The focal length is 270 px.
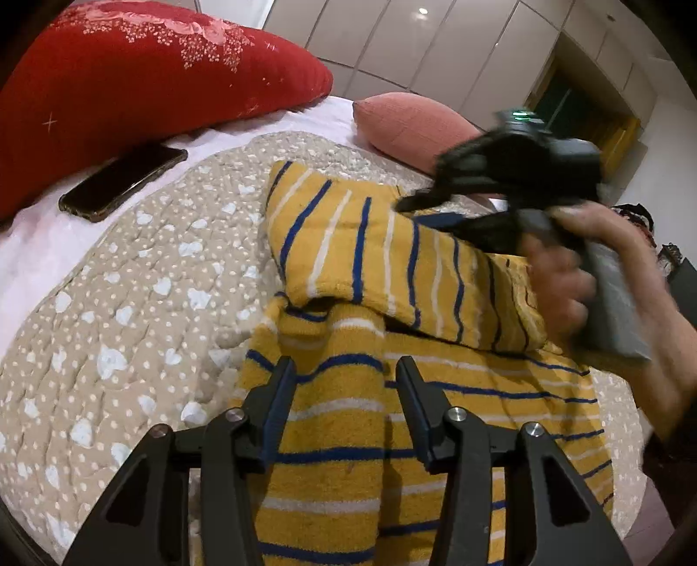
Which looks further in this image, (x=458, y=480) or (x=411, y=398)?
(x=411, y=398)

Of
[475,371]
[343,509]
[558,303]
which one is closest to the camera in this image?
[343,509]

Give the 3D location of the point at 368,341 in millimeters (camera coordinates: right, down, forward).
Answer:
(10, 23, 125)

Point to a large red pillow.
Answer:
(130, 79)

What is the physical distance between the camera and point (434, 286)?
0.565 feet

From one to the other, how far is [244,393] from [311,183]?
0.545 feet

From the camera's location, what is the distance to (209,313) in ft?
0.43

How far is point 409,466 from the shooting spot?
3.99 inches

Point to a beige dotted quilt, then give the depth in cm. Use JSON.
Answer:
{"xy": [130, 327], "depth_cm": 10.2}

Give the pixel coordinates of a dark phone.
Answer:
(122,181)

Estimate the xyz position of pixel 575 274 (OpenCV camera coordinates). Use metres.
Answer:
(0.120, -0.010, 0.103)

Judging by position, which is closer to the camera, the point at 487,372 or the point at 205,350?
the point at 205,350

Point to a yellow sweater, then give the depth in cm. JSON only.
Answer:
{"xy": [348, 244], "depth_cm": 16.0}

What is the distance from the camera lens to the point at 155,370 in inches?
3.77

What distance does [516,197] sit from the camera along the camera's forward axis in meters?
0.14

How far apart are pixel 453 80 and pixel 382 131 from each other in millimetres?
1758

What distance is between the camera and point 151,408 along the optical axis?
8.4 centimetres

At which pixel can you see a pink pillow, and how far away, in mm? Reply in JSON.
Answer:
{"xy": [414, 126], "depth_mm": 418}

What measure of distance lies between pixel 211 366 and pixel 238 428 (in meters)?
0.05

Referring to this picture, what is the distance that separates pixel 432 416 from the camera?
0.249 feet

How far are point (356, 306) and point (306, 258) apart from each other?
3.8 cm

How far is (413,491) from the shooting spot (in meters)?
0.09
